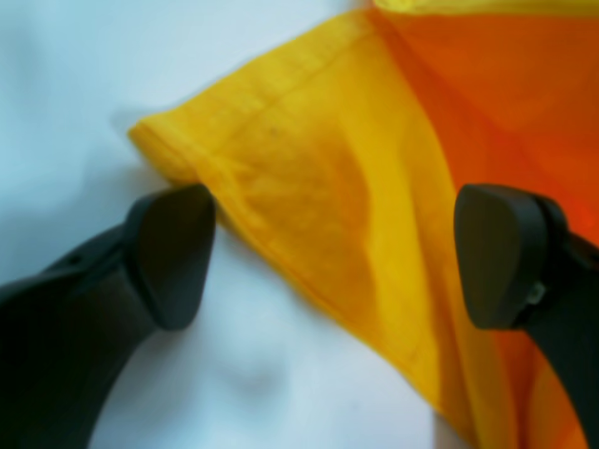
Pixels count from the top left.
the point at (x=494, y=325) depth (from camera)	7.7 cm.
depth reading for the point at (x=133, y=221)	7.7 cm.
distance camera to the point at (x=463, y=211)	8.9 cm.
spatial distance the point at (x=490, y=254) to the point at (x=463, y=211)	1.7 cm.
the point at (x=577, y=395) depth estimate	6.0 cm.
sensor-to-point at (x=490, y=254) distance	7.7 cm.
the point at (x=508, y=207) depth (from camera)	6.9 cm.
